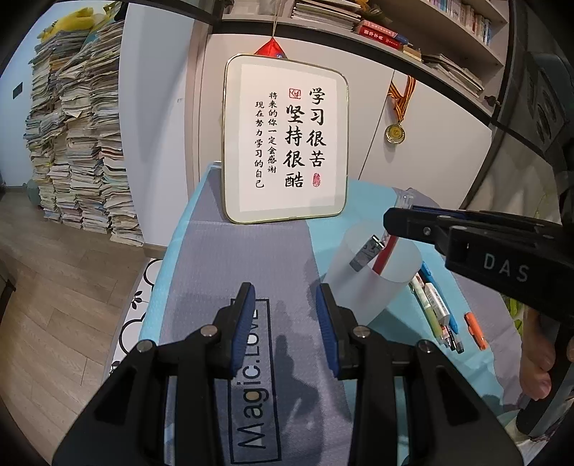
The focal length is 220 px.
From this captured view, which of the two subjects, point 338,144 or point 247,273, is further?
point 338,144

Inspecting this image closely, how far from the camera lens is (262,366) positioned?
0.17 m

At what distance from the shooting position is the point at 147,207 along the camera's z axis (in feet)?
2.16

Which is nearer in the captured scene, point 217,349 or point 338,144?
point 217,349

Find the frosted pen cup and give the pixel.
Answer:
(373, 265)

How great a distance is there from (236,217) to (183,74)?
433mm

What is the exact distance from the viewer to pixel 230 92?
233 millimetres

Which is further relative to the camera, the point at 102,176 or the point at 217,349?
the point at 102,176

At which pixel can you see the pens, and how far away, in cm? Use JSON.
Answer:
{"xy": [429, 309], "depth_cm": 22.8}

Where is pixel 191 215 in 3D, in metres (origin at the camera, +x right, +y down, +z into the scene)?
(-0.136, -0.026, 0.288)

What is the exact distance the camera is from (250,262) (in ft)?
0.82

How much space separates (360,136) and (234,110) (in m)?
0.47

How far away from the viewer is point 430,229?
0.10 metres

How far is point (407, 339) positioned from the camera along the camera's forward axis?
0.20 m

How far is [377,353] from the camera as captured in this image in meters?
0.06

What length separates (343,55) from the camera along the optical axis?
1.390ft

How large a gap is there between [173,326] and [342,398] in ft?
0.55

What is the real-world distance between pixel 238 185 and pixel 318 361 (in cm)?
22.7

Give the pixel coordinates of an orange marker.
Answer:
(475, 330)

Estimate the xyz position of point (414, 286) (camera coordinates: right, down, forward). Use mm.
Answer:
(172, 71, 258)
